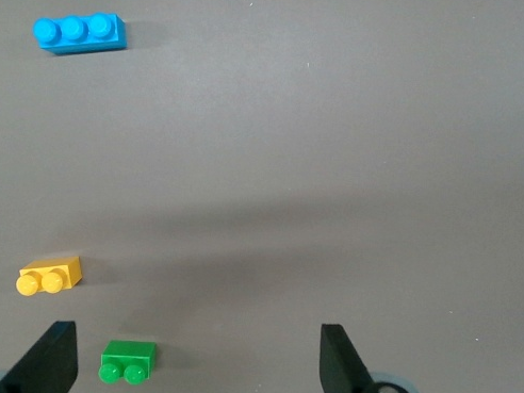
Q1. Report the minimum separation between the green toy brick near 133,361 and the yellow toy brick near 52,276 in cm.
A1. 9.4 centimeters

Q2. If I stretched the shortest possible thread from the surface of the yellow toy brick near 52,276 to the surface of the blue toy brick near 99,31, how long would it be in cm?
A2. 25.2 centimeters

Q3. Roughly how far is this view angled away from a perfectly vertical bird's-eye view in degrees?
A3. 10 deg

